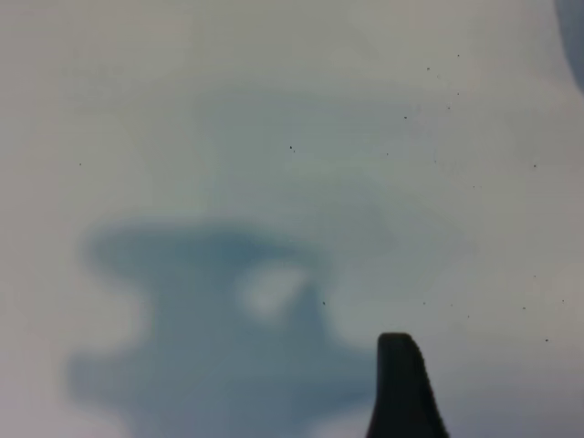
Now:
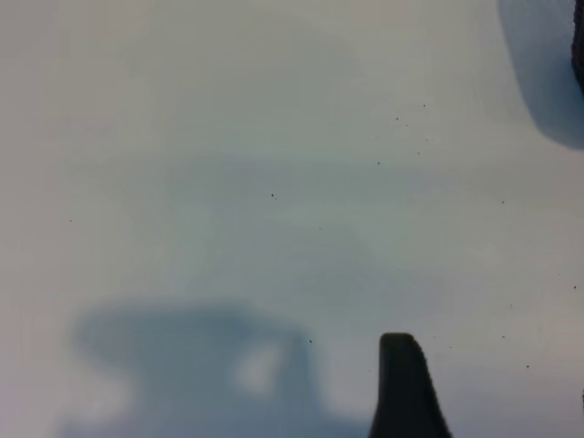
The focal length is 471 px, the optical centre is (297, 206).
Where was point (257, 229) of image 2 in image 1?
[269, 197]
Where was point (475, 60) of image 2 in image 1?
[512, 23]
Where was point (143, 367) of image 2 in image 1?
[149, 332]
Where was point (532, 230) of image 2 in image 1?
[557, 213]
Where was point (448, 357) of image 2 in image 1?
[458, 340]
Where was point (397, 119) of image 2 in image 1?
[423, 85]
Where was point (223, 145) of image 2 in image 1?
[236, 105]
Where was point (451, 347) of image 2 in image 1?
[461, 330]
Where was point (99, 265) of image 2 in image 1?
[106, 226]
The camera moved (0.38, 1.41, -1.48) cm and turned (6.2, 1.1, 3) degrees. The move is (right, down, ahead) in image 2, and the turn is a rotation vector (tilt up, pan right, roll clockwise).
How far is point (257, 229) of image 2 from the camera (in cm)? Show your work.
In image 1: (269, 197)
Lens distortion: small
Corrected for the turn = (269, 197) rotated by (-6.2, -1.1, -3) degrees = (261, 250)
Shift in y = 250 − 229 = 21 px
Pixels from centre = 250 − 206 = 44 px
Depth = (focal length × move down − pixels from centre × move ahead) ÷ shift = (471 × 1.41 − 44 × (-1.48)) ÷ 21 = (664.11 − (-65.12)) ÷ 21 = 729.23 ÷ 21 = 34.7 cm
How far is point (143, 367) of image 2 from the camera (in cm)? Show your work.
In image 1: (149, 332)
Lens distortion: small
Corrected for the turn = (149, 332) rotated by (-6.2, -1.1, -3) degrees = (142, 398)
Shift in y = 398 − 367 = 31 px
Pixels from centre = 398 − 206 = 192 px
Depth = (focal length × move down − pixels from centre × move ahead) ÷ shift = (471 × 1.41 − 192 × (-1.48)) ÷ 31 = (664.11 − (-284.16)) ÷ 31 = 948.27 ÷ 31 = 30.6 cm
